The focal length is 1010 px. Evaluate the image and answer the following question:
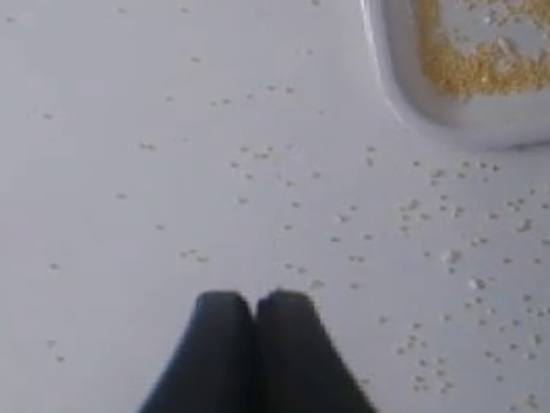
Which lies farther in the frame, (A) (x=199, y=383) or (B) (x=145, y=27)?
(B) (x=145, y=27)

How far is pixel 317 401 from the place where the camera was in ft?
0.303

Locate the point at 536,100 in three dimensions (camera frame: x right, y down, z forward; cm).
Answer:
(8.5, -3.5, 33.4)

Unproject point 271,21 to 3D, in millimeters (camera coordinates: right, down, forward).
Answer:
(-1, -60, 327)

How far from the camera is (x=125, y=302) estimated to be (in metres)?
0.326

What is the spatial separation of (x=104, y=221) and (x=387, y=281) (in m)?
0.093

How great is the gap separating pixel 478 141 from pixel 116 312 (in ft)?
0.417

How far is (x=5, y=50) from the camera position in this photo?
31.8 cm

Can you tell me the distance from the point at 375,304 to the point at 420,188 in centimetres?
4.0

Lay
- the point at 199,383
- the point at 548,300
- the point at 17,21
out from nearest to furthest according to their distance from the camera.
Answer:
the point at 199,383 < the point at 17,21 < the point at 548,300

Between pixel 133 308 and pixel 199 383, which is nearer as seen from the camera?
pixel 199 383

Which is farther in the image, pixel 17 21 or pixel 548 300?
pixel 548 300

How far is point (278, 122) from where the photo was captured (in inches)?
12.95

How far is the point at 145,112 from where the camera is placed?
32.4cm

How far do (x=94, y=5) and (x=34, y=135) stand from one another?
0.046 meters

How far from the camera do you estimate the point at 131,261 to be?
1.069 ft

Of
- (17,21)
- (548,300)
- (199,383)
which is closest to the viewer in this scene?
(199,383)

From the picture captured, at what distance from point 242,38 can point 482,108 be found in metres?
0.081

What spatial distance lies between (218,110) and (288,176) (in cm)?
3.1

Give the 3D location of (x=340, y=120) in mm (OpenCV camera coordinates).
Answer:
(21, -28, 331)

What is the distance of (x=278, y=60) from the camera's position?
12.90 inches

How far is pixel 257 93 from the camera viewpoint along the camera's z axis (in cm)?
32.8

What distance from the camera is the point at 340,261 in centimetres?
33.3
